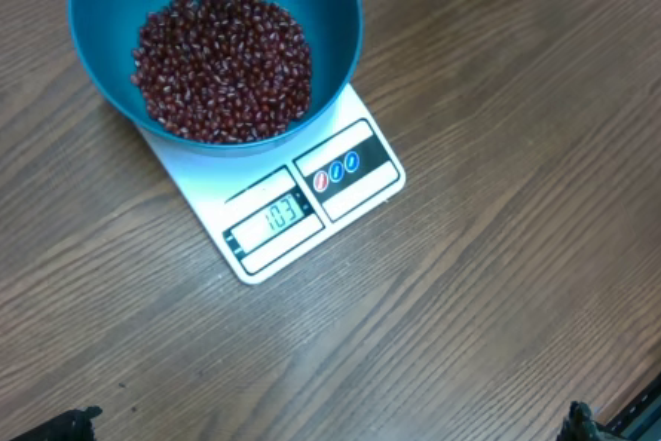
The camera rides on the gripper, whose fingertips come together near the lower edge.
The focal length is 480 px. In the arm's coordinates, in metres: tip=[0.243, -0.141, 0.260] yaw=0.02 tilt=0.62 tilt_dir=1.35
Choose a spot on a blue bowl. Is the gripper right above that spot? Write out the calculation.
Blue bowl: pixel (106, 21)
Spot straight below the gripper: (270, 364)
Error right in the image ≈ -0.112 m
Error up in the image ≈ 0.212 m
Image right, in the arm's axes = (cos(yaw), sin(yaw)) = (cos(0.02), sin(0.02)) = (1.000, 0.020)
Image up, in the arm's axes = (-sin(yaw), cos(yaw)) = (-0.020, 1.000)
Move = error right · image right + error up · image up = -0.112 · (1.000, 0.020) + 0.212 · (-0.020, 1.000) = (-0.116, 0.210) m
New position = tip + move = (0.243, -0.141) + (-0.116, 0.210) = (0.127, 0.069) m
Length of the move = √((-0.116)² + 0.210²) = 0.240 m
Lined up (within 0.02 m)? 0.240 ≥ 0.02, so no
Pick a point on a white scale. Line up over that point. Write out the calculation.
White scale: pixel (275, 199)
Spot straight below the gripper: (270, 364)
Error right in the image ≈ -0.002 m
Error up in the image ≈ 0.121 m
Image right, in the arm's axes = (cos(yaw), sin(yaw)) = (cos(0.02), sin(0.02)) = (1.000, 0.020)
Image up, in the arm's axes = (-sin(yaw), cos(yaw)) = (-0.020, 1.000)
Move = error right · image right + error up · image up = -0.002 · (1.000, 0.020) + 0.121 · (-0.020, 1.000) = (-0.004, 0.121) m
New position = tip + move = (0.243, -0.141) + (-0.004, 0.121) = (0.239, -0.020) m
Length of the move = √((-0.004)² + 0.121²) = 0.121 m
Lined up already (within 0.02 m)? 0.121 ≥ 0.02, so no
